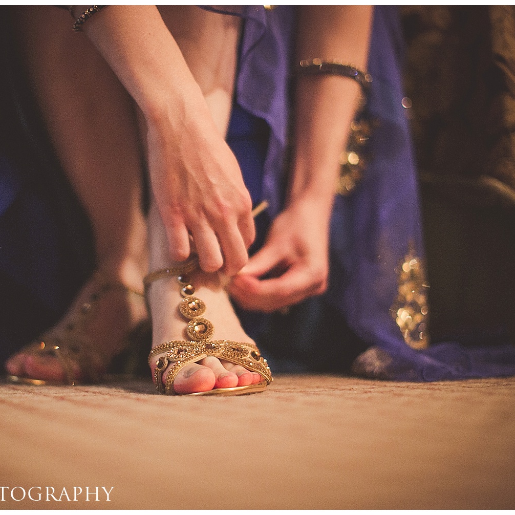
From one end to the other, the beaded bracelet at (335,70) is roughly 6.9 cm.
The gold jeweled sandal at (79,343) has a depth from the camera of 50.8 cm.
Seen from the camera, the beaded bracelet at (335,70) lies at a depth of 56.9 cm.
